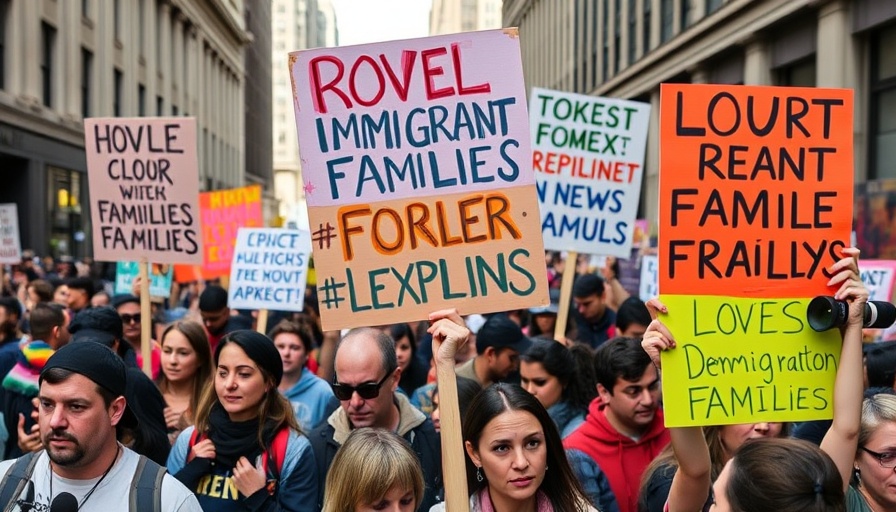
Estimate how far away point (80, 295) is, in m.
8.914
